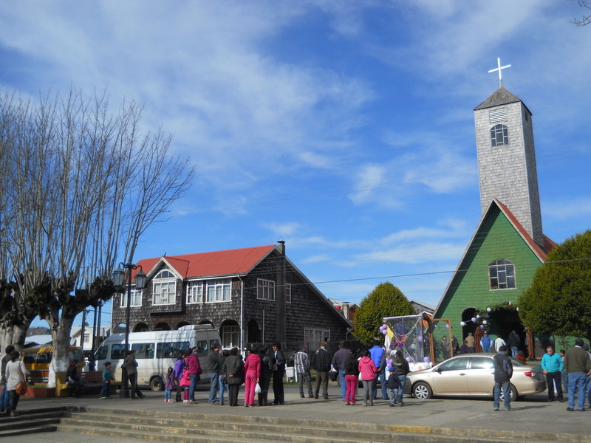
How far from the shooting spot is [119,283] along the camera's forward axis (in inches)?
790

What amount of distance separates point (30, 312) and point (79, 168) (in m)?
5.42

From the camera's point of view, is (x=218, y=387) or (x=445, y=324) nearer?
(x=218, y=387)

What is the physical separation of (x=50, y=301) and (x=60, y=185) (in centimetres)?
408

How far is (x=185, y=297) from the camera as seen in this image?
42.2m

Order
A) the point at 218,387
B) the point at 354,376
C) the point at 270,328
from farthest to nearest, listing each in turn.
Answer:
1. the point at 270,328
2. the point at 218,387
3. the point at 354,376

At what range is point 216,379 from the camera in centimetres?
1722

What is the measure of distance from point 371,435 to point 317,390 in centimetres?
661

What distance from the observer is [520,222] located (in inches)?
1403

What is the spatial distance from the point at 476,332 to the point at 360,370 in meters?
17.1

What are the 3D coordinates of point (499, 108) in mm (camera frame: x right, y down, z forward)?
(12937, -7182, 37031)

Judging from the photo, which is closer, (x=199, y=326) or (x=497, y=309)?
(x=199, y=326)

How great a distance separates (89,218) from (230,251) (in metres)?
24.5

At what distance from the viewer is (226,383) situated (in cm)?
1636

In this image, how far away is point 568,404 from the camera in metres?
14.3

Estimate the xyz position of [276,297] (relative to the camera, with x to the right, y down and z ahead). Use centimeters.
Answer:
(-139, 557, 4303)

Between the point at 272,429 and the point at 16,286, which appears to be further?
the point at 16,286

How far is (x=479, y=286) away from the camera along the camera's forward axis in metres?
33.8

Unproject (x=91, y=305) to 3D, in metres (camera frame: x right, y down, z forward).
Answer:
(-7.37, 3.03, 21.11)

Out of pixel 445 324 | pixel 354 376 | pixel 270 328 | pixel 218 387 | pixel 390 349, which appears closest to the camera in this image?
pixel 354 376

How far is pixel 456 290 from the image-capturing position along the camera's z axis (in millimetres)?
34219

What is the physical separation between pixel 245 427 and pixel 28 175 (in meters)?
12.8

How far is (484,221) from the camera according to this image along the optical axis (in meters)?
34.2
